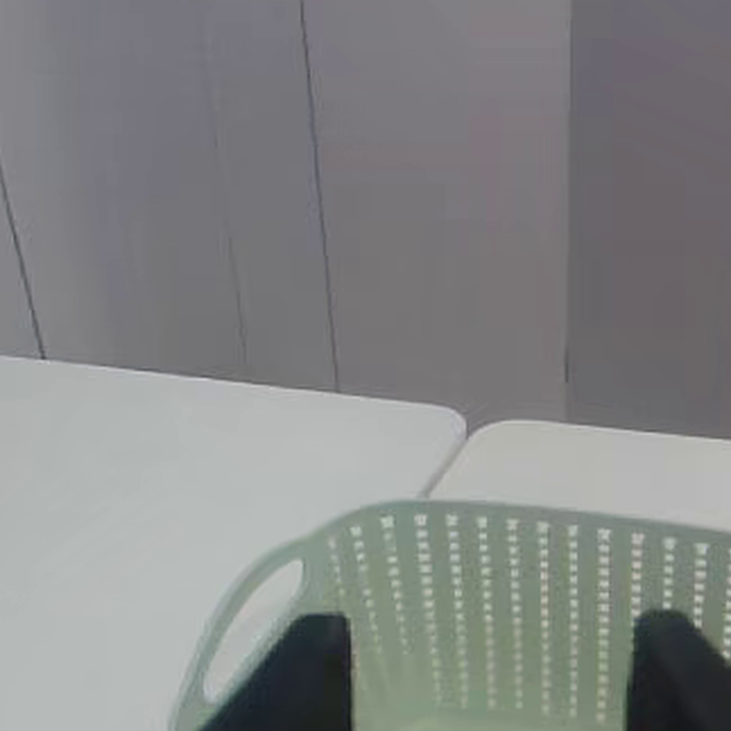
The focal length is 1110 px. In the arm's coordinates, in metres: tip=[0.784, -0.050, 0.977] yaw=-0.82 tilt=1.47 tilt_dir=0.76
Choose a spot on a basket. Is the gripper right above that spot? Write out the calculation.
Basket: at (605, 573)
Where the gripper would land: below the picture
Offset right in the picture ≈ 0.040 m
Offset up in the picture ≈ 0.235 m
Picture right, in the arm's axes = (cos(yaw), sin(yaw)) = (cos(-0.82), sin(-0.82)) = (0.682, -0.731)
Picture up, in the arm's axes = (-sin(yaw), cos(yaw)) = (0.731, 0.682)
Move = offset right × picture right + offset up × picture up = 0.040 × (0.682, -0.731) + 0.235 × (0.731, 0.682) = (0.199, 0.131) m
New position = tip + move = (0.784, -0.050) + (0.199, 0.131) = (0.983, 0.081) m
Length of the move = √(0.199² + 0.131²) = 0.238 m
Lined up (within 0.02 m)? 0.238 ≥ 0.02, so no
